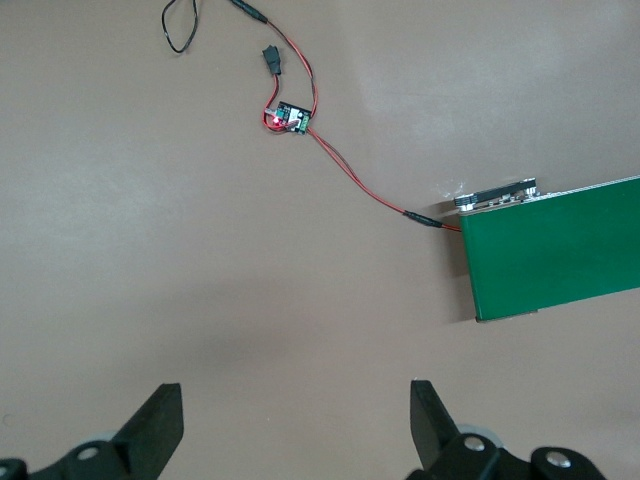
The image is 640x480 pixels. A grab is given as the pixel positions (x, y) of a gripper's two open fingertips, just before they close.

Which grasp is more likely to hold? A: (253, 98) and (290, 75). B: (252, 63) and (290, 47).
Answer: B

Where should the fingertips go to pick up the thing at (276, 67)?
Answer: [[262, 68], [287, 56]]

